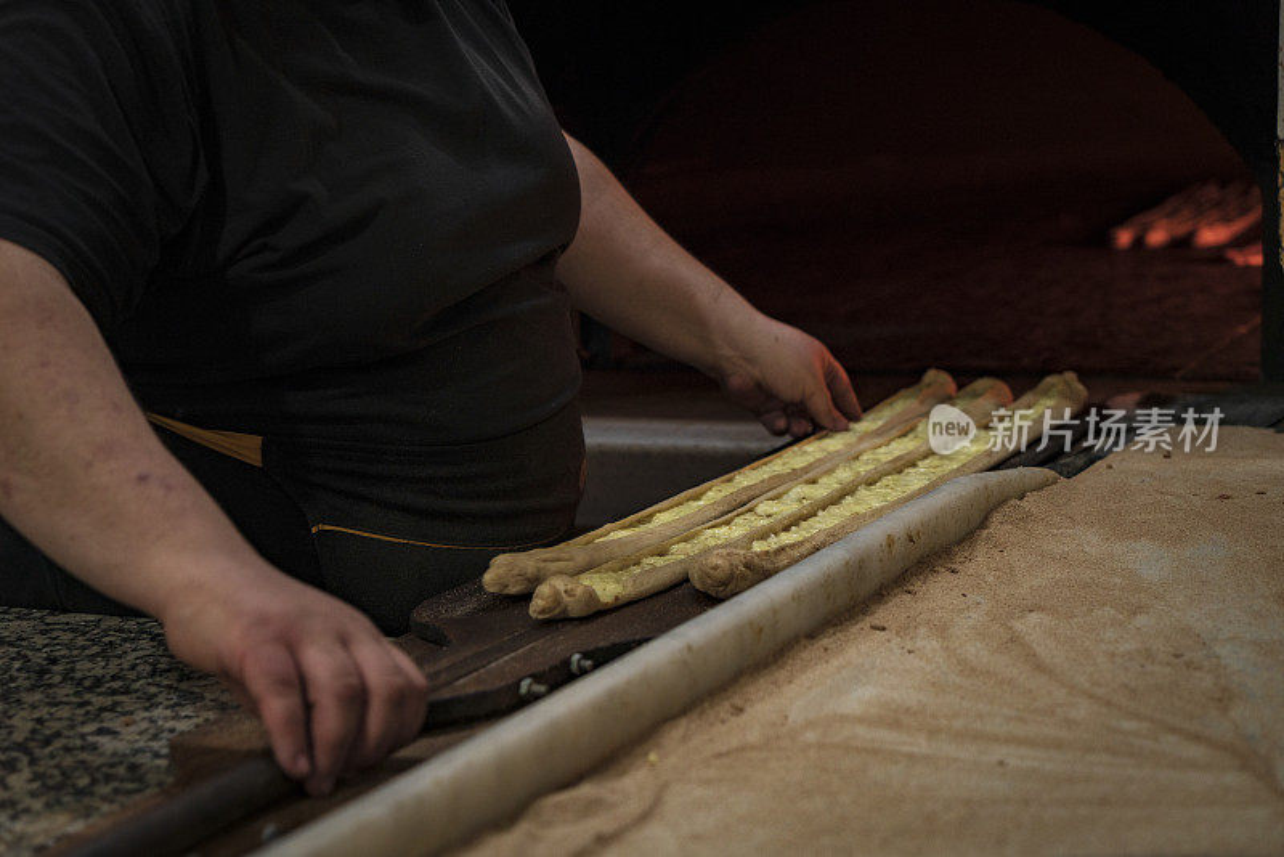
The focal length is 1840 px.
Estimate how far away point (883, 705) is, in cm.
105.5
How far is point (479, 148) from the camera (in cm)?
129.9
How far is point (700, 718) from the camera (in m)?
1.045
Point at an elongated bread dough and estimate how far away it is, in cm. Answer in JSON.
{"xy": [747, 523], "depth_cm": 137.4}
